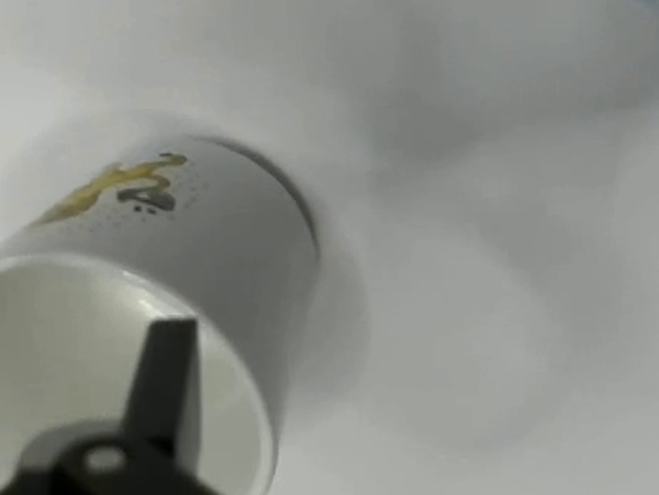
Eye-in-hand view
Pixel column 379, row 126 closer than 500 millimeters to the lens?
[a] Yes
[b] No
a
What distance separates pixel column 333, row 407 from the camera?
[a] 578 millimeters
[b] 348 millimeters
b
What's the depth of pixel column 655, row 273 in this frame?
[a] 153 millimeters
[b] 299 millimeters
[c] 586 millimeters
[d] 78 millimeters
b
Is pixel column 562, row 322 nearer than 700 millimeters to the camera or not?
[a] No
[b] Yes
b
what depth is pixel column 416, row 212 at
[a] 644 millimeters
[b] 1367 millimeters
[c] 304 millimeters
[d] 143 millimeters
c
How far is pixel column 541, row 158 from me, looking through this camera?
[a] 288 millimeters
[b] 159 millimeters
a
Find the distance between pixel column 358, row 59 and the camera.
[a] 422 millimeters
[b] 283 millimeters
b
